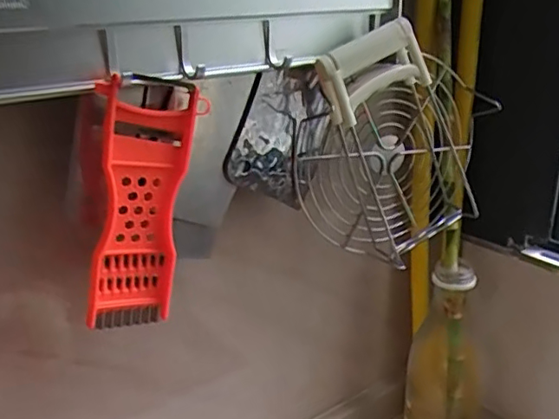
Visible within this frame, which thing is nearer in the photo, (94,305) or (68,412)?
(94,305)

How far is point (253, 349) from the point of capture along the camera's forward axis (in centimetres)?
52.7

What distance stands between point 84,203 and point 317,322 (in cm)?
30.0

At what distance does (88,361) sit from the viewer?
0.434 metres

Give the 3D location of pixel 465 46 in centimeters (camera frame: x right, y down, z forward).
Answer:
(17.1, -15.0, 51.3)

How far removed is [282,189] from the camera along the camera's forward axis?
17.85 inches

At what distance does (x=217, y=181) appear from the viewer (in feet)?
1.318

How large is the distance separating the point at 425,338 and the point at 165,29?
0.390 metres

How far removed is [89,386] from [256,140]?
0.234 metres

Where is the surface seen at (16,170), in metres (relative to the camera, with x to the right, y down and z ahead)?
(-0.168, -0.025, 0.358)

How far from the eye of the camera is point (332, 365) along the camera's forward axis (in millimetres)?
613

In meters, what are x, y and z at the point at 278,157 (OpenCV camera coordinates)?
(-0.001, -0.041, 0.440)

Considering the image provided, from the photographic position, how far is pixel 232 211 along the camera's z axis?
43.6 cm

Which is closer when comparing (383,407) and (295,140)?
(295,140)

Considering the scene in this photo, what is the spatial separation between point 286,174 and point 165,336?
165 mm

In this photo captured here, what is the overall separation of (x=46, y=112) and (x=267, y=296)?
0.863 ft

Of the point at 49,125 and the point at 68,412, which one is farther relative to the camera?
the point at 68,412

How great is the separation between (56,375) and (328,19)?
1.114 feet

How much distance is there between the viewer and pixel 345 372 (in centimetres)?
62.7

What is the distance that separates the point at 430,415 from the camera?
57.7cm

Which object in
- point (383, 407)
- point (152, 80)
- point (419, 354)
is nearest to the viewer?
point (152, 80)

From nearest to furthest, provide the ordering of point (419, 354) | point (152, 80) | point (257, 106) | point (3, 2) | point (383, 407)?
point (3, 2)
point (152, 80)
point (257, 106)
point (419, 354)
point (383, 407)

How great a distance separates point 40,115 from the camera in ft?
1.120
